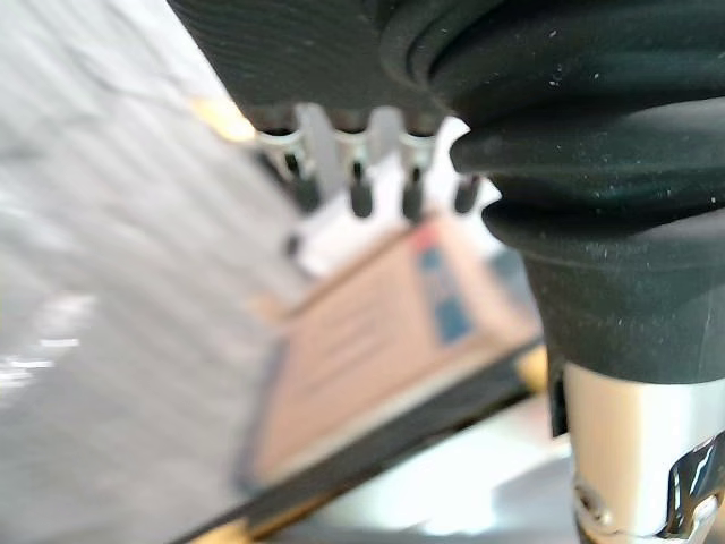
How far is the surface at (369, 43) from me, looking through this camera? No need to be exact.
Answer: 62 mm or so.
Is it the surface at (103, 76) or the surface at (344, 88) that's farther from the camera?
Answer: The farther one is the surface at (103, 76).
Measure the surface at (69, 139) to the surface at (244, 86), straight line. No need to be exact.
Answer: Around 1136 mm.
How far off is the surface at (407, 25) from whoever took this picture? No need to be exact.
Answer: Its depth is about 53 mm.
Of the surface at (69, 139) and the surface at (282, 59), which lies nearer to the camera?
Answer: The surface at (282, 59), by the look of it.
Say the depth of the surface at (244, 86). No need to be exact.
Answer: Somewhere near 75 mm.
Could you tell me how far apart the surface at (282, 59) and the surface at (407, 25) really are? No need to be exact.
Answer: ~27 mm
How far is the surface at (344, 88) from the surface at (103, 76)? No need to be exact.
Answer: Estimated: 1103 mm.
